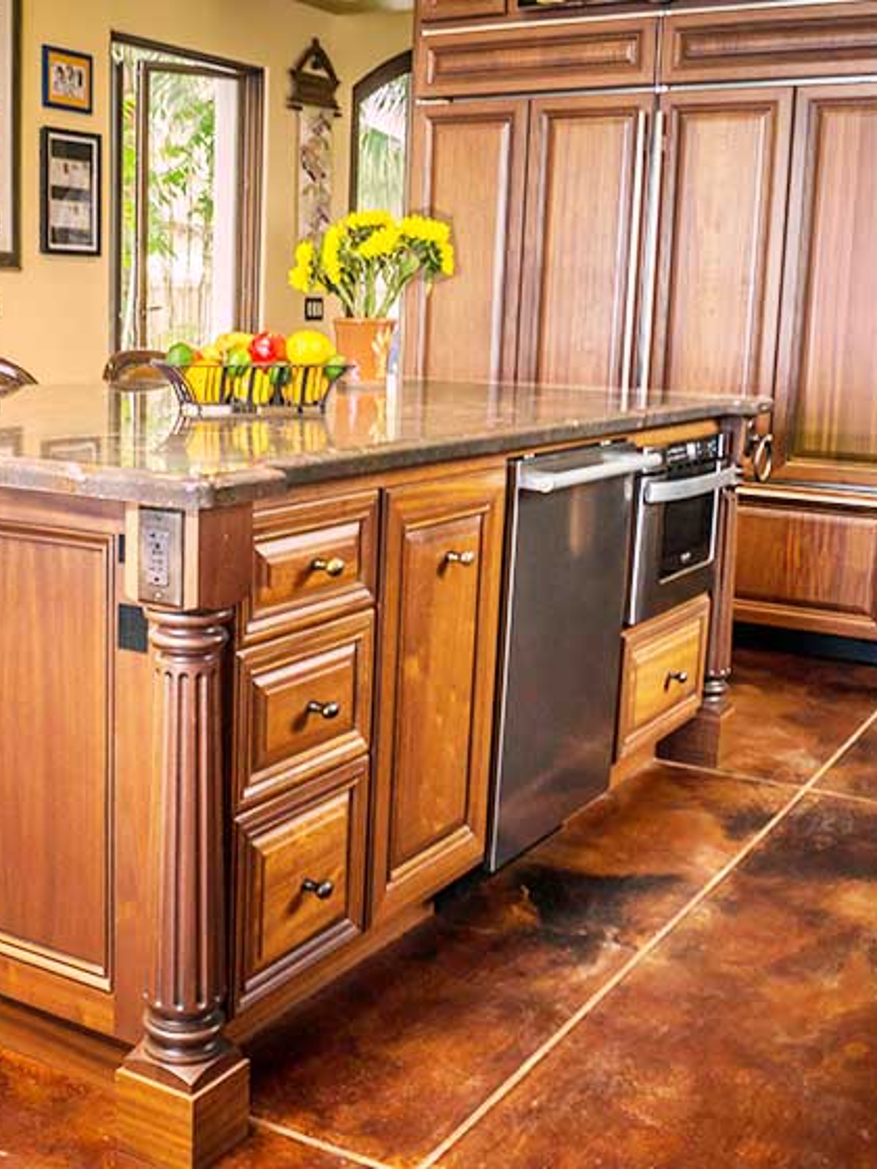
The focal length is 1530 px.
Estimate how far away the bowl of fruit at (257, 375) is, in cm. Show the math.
Edge pixels: (172, 376), (351, 367)
True size ≈ 31.0 cm
Apparent size = √((351 - 172)² + (376 - 367)²) = 179 px
Distance from the camera = focal length × true size / apparent size = 1530 × 31.0 / 179 = 265.0 cm
